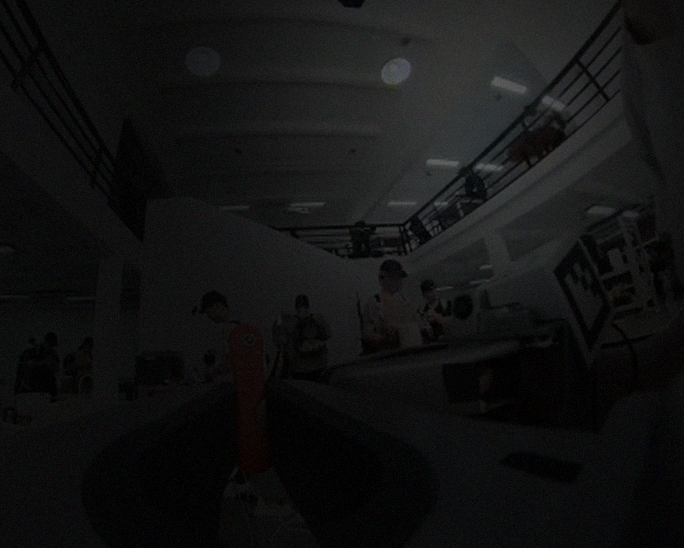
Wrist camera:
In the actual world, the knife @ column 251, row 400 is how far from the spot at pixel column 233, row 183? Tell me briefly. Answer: ~7.46 m
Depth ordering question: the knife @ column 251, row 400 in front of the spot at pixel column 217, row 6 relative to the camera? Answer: Yes.
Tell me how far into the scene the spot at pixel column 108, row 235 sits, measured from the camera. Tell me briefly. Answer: Depth: 2.24 m.
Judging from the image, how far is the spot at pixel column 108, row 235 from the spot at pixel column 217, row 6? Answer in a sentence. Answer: They're about 3.80 m apart.
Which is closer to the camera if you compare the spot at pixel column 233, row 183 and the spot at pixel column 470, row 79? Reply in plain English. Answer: The spot at pixel column 470, row 79, by the look of it.
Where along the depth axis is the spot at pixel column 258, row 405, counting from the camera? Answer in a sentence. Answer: That's 0.10 m.
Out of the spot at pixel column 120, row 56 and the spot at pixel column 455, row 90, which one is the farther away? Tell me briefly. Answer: Farther: the spot at pixel column 455, row 90
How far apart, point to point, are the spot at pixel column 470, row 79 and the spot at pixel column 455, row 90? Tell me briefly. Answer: About 0.41 m apart.
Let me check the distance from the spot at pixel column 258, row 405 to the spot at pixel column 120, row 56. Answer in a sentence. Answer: My estimate is 4.89 m.
